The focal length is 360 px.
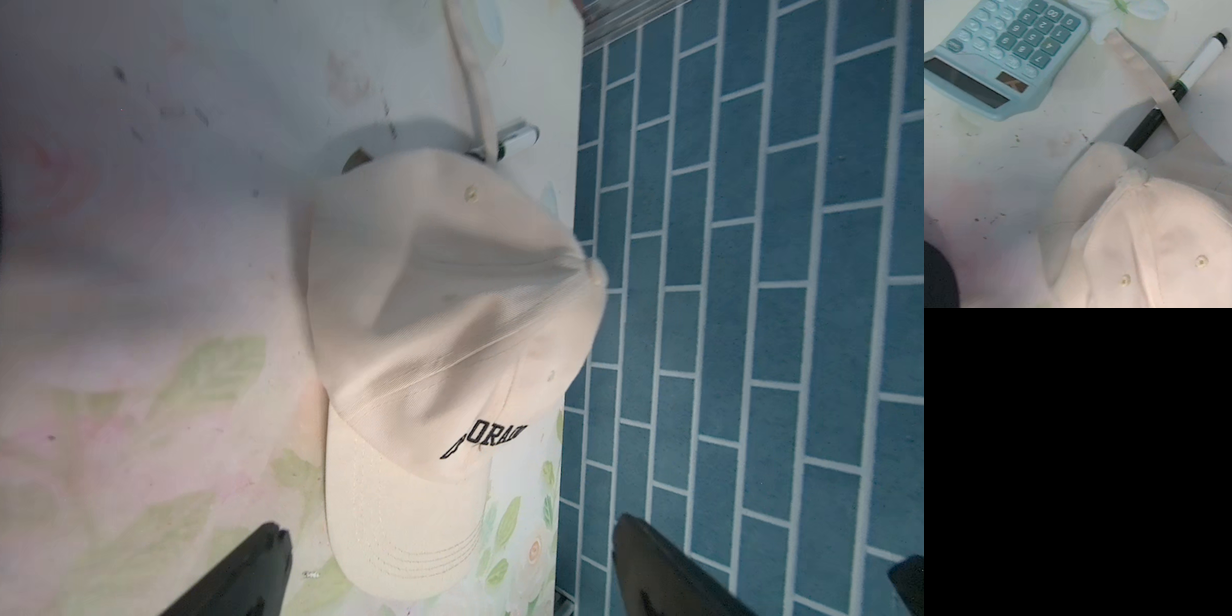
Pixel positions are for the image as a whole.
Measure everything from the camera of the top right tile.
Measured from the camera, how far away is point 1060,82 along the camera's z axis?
0.429 m

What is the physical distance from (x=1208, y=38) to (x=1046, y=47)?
171mm

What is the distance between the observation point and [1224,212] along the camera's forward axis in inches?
8.80

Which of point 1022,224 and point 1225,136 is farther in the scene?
point 1022,224

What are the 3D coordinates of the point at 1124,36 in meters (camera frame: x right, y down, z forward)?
(0.055, -0.120, 0.421)

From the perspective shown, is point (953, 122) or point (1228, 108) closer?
point (1228, 108)

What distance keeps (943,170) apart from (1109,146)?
19.9 cm

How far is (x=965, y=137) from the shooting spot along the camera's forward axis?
446 millimetres

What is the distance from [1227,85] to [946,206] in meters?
0.311

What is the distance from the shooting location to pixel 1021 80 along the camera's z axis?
0.415 m

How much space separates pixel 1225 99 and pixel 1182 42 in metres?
0.080

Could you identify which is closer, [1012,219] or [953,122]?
[1012,219]

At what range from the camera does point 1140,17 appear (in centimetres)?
42.2

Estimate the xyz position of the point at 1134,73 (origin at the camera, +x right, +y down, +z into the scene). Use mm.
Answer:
(63, -79, 400)

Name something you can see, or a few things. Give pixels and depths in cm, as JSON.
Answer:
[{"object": "marker", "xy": [1200, 58], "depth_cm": 37.4}]

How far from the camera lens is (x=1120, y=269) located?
9.91 inches

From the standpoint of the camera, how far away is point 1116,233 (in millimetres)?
250

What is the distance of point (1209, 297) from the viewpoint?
235 millimetres
